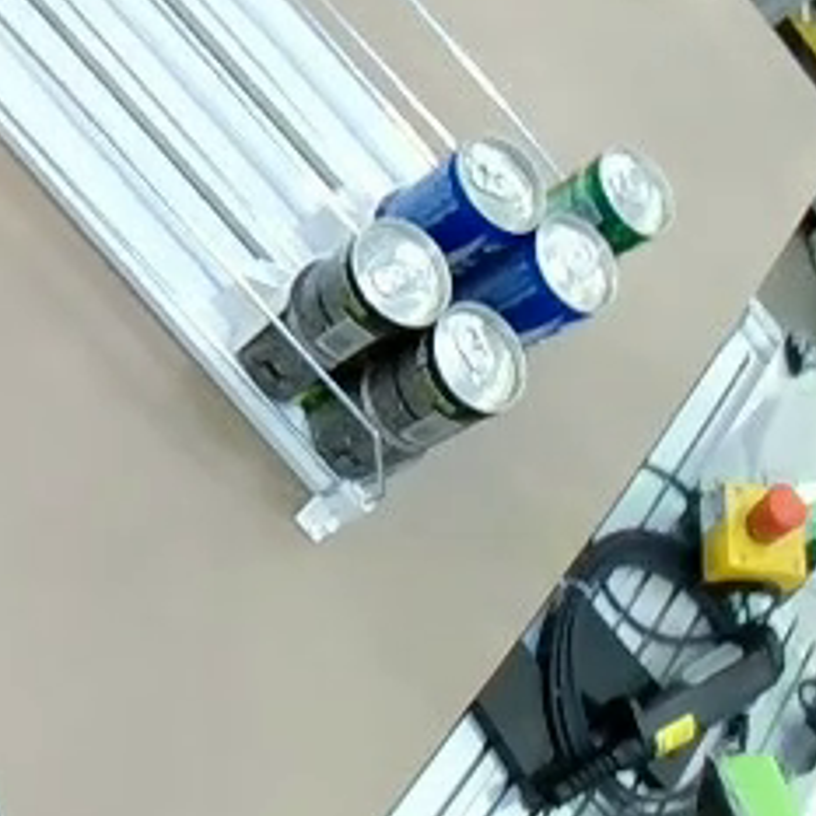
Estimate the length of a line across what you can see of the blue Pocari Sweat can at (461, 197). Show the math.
Physical size ≈ 4.8 cm
Endpoints: (440, 165), (496, 249)
Apparent size = sqrt((496 - 440)^2 + (249 - 165)^2) = 101 px
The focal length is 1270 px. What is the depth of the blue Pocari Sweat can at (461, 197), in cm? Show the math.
Distance from the camera = focal length * physical size / apparent size = 1270 * 4.8 / 101 = 60.4 cm
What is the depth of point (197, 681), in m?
0.587
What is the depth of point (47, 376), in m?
0.596
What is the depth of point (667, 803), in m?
0.866
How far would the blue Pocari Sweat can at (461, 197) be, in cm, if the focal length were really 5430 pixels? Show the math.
Distance from the camera = focal length * physical size / apparent size = 5430 * 4.8 / 101 = 258.1 cm
